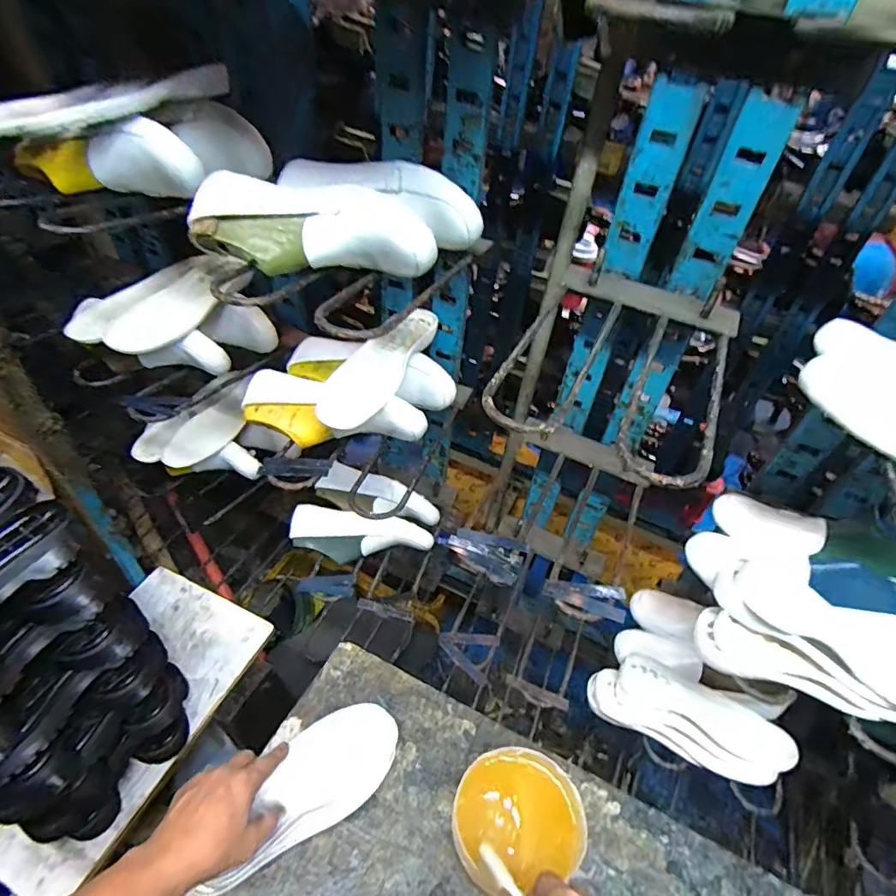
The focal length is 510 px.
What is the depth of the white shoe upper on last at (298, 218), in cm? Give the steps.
Edge pixels: (187, 216), (437, 245)
Physical span ≈ 24.6 cm
Apparent span = √((437 − 187)² + (245 − 216)²) = 252 px
Distance = focal length × physical span / apparent span = 510 × 24.6 / 252 = 49.8 cm
